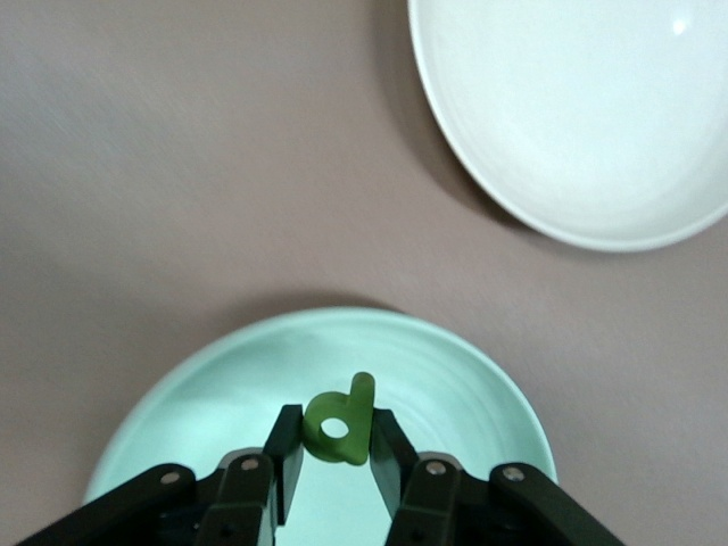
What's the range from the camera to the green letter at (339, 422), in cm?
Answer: 15.9 centimetres
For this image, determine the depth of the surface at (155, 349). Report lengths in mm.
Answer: 192 millimetres
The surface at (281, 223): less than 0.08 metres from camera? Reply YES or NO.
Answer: NO
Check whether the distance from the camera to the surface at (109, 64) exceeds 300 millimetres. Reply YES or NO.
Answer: NO
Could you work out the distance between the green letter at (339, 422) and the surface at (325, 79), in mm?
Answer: 146 millimetres
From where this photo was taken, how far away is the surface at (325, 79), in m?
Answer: 0.196 metres
